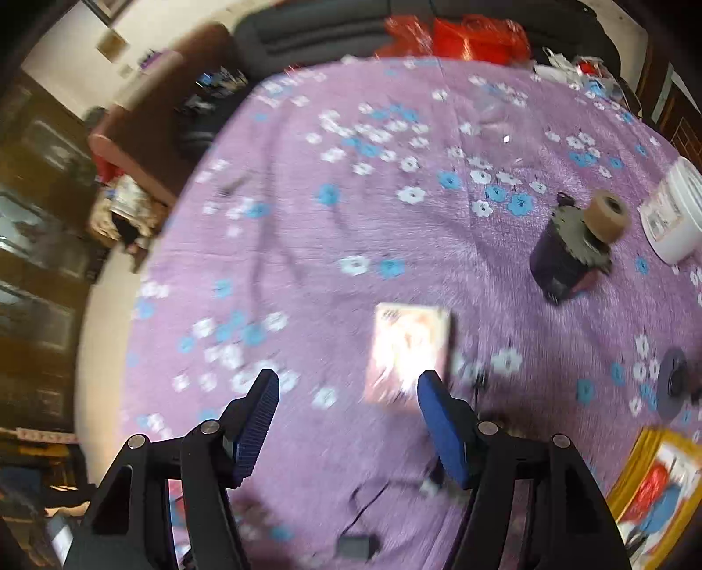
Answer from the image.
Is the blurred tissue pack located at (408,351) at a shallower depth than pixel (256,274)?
yes

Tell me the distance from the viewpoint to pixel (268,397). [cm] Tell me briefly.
Along the camera's viewing axis, pixel (268,397) is 10.1 centimeters out.

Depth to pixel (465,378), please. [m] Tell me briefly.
Pixel (465,378) appears at a camera distance of 0.184 meters.

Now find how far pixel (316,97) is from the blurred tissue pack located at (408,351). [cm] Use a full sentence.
Pixel (316,97) lies at a distance from the blurred tissue pack located at (408,351) of about 39.9 centimeters.

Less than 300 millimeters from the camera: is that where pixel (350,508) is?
yes

